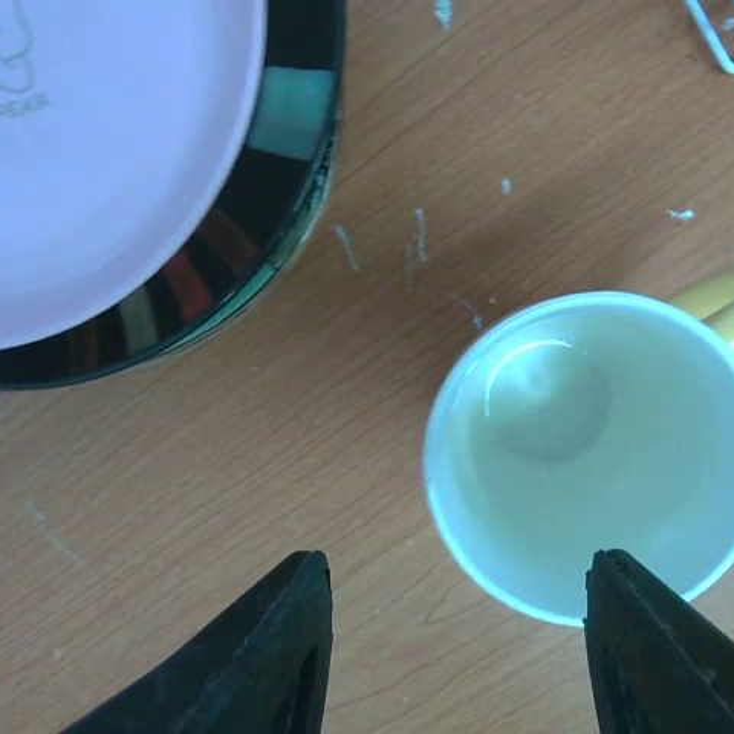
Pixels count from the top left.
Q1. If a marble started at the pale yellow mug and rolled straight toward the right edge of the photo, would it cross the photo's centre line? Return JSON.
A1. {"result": "no"}

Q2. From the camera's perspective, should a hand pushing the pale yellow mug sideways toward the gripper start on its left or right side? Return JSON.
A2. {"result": "right"}

